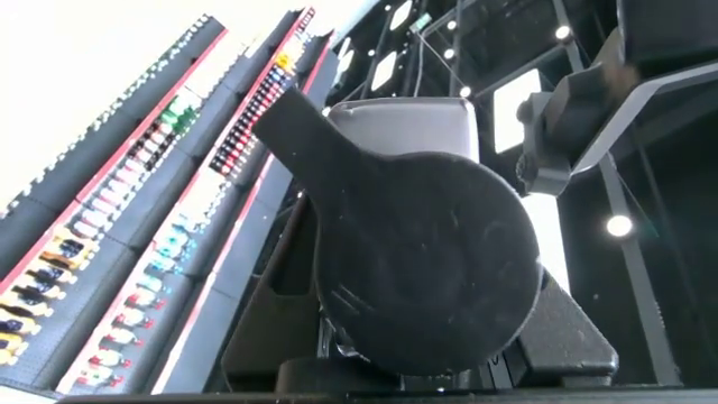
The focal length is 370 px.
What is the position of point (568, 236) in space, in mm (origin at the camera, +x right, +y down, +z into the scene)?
(1825, 329, 3179)

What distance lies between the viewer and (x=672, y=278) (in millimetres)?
2584

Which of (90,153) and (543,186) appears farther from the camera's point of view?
(90,153)

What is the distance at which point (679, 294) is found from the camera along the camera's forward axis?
250.7 cm

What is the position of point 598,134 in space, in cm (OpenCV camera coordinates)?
(16.6, -4.4, 25.3)

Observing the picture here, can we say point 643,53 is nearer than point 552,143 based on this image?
Yes

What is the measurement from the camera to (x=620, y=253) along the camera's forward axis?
2.855 meters

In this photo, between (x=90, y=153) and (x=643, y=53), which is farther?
(x=90, y=153)

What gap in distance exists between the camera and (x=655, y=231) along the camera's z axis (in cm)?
282.4

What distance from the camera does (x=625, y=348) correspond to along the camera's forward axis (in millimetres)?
2543

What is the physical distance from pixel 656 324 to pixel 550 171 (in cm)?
301.7

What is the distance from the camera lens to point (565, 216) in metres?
3.272

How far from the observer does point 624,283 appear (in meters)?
2.728

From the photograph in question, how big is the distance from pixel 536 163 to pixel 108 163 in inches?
64.39

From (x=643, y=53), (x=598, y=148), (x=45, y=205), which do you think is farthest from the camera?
(x=45, y=205)

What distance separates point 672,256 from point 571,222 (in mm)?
722

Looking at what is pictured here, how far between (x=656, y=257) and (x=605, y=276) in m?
0.367

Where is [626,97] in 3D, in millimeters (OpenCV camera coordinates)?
(166, -63, 226)

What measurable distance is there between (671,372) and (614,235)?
1006 mm

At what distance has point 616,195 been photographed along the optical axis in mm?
3047

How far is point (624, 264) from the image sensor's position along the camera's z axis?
2.798 m

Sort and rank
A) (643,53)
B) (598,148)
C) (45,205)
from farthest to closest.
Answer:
(45,205) → (598,148) → (643,53)

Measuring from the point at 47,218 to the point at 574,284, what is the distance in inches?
132.93
